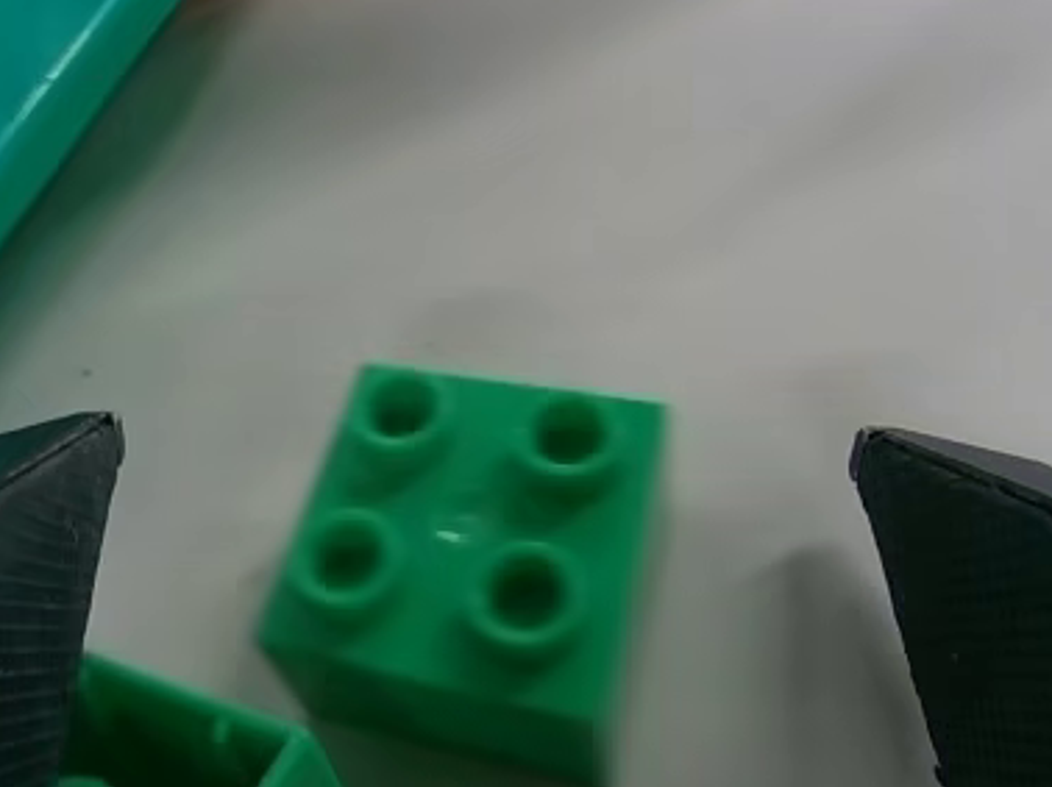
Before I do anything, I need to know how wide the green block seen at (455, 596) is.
0.032m
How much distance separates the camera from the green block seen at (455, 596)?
0.099m
